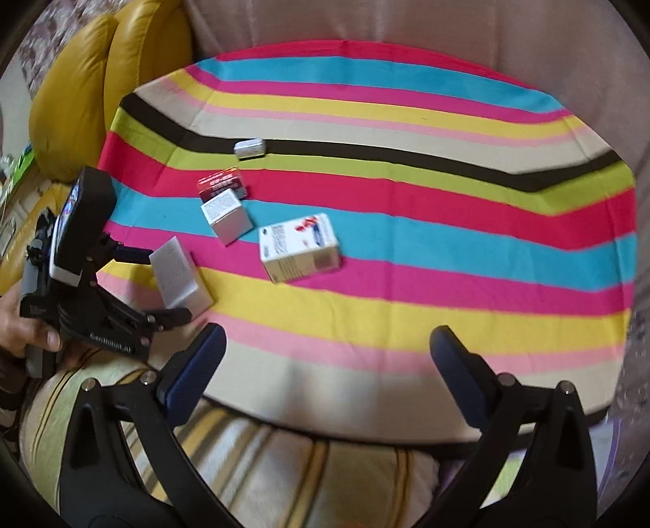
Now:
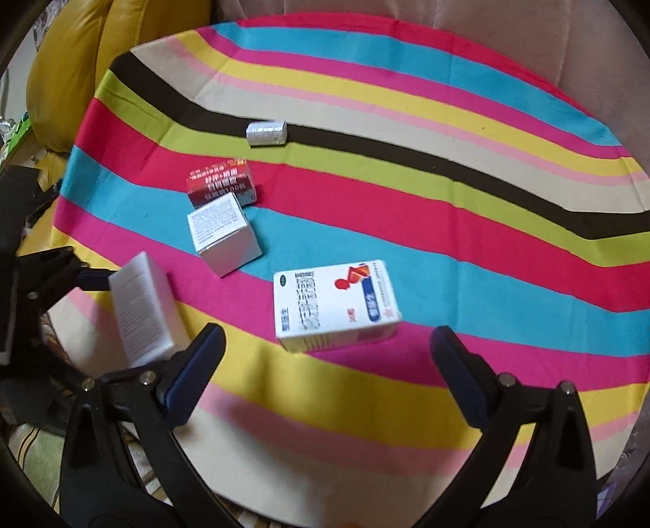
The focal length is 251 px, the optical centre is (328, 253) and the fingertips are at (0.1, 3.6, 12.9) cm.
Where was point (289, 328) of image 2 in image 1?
[269, 256]
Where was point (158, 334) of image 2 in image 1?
[187, 283]
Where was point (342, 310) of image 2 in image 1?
[300, 242]
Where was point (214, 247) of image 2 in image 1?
[221, 221]
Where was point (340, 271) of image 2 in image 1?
[299, 222]
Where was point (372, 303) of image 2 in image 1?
[319, 237]
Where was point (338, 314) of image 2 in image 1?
[298, 244]
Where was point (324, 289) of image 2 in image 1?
[289, 233]
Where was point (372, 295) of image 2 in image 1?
[319, 232]
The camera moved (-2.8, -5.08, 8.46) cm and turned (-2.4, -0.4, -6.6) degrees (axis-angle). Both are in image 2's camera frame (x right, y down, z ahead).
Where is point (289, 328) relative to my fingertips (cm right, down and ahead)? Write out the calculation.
Same point in image 1: (269, 256)
Lens distortion: small
Without the rotation = (269, 256) rotated by (2.4, 0.4, 6.6) degrees = (271, 239)
Shift in y = 239 - 328 = -89 px
Pixels from centre = 239 - 253 = -14 px
Depth = (focal length × move down - pixels from centre × move ahead) / shift = (251 × (-5.08) - (-14) × 8.46) / (-89) = (-1275.08 - (-118.44)) / (-89) = -1156.64 / (-89) = 13.0 cm
Right of the camera ≈ -2.1 cm
Down from the camera ≈ 4.1 cm
Offset = (right, down, depth) - fingertips = (-2.1, 4.1, 13.0) - (0.1, 3.6, 12.9) = (-2.2, 0.5, 0.1) cm
Between the fingers? maybe
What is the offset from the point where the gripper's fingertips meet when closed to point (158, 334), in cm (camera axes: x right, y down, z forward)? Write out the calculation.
Same point in image 1: (187, 283)
Lens distortion: too large to triangulate
Depth ≈ 12.2 cm
Right of the camera ≈ -10.5 cm
Down from the camera ≈ 5.0 cm
Offset = (right, down, depth) - fingertips = (-10.5, 5.0, 12.2) - (0.1, 3.6, 12.9) = (-10.6, 1.4, -0.7) cm
Between the fingers? no
